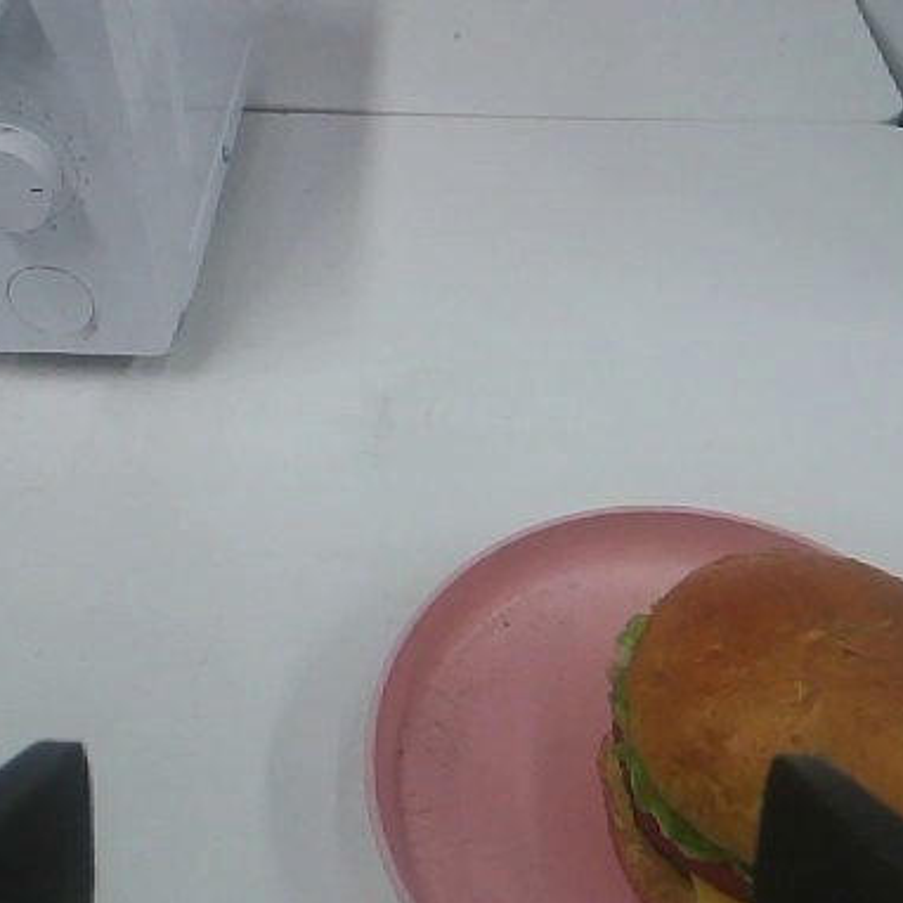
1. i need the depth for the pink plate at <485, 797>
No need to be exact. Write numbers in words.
three hundred eighty-four millimetres
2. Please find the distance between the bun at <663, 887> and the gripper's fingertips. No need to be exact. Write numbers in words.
two hundred thirty-nine millimetres
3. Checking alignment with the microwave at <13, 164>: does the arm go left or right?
left
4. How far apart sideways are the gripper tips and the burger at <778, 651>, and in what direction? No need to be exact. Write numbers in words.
right eighty-seven millimetres
